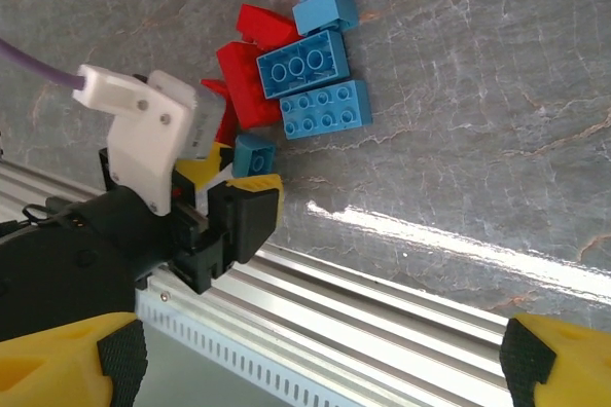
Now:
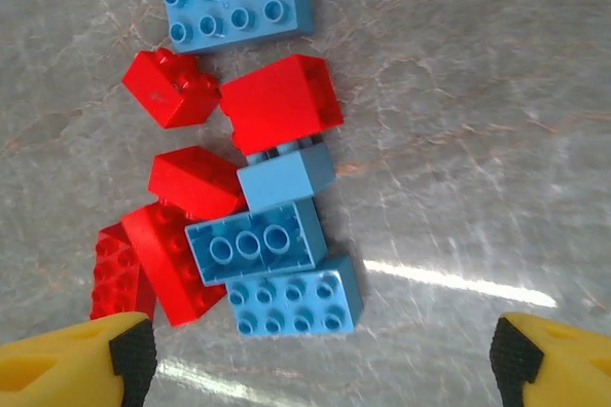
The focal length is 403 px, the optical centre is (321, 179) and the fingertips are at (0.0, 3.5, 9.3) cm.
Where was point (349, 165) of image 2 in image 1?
[368, 13]
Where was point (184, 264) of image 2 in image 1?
[254, 85]
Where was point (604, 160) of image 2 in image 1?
out of view
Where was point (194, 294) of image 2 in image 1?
[259, 105]
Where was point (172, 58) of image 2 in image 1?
out of view
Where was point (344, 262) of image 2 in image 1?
[359, 80]
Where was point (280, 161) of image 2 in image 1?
out of view
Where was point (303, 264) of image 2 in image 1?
[331, 75]
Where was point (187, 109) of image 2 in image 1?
out of view
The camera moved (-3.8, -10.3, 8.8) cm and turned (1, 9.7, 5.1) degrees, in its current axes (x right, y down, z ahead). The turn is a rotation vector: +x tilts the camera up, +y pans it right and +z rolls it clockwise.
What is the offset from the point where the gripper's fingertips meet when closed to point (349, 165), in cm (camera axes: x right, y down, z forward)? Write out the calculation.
Match in image 1: (368, 13)
Lens distortion: small
With the camera's turn undone = (368, 13) rotated by (-1, -9.7, -5.1) degrees = (285, 21)
Parallax in y = 21 - 165 = -144 px
Pixels from centre = 21 - 179 = -158 px
Depth = (focal length × move down - pixels from centre × move ahead) / parallax = (403 × (-10.3) - (-158) × 8.8) / (-144) = (-4150.9 - (-1390.4)) / (-144) = -2760.5 / (-144) = 19.2 cm
Right of the camera = (x - centre x) × depth / focal length = (349 - 321) × 19.2 / 403 = 1.3 cm
Down from the camera = (y - centre y) × depth / focal length = (165 - 179) × 19.2 / 403 = -0.7 cm
Offset = (right, down, depth) - fingertips = (1.3, -0.7, 19.2) - (0.0, 3.5, 9.3) = (1.3, -4.2, 9.9) cm
Would closing now pinch that exact spot? no
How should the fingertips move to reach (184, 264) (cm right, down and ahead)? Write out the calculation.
Match in image 1: (254, 85)
Lens distortion: small
With the camera's turn undone = (254, 85) rotated by (-1, -9.7, -5.1) degrees = (173, 98)
Parallax in y = 98 - 264 = -166 px
Pixels from centre = 98 - 179 = -81 px
Depth = (focal length × move down - pixels from centre × move ahead) / parallax = (403 × (-10.3) - (-81) × 8.8) / (-166) = (-4150.9 - (-712.8)) / (-166) = -3438.1 / (-166) = 20.7 cm
Right of the camera = (x - centre x) × depth / focal length = (184 - 321) × 20.7 / 403 = -7.0 cm
Down from the camera = (y - centre y) × depth / focal length = (264 - 179) × 20.7 / 403 = 4.4 cm
Offset = (right, down, depth) - fingertips = (-7.0, 4.4, 20.7) - (0.0, 3.5, 9.3) = (-7.0, 0.9, 11.4) cm
Would closing now pinch that exact spot? no
